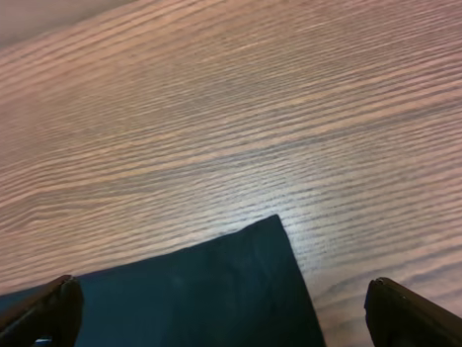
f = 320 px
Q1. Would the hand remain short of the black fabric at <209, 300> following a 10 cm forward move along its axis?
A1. No

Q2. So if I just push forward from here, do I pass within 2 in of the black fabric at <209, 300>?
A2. No

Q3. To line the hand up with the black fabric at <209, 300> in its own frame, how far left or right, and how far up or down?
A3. Left: 0.8 cm, down: 7.3 cm

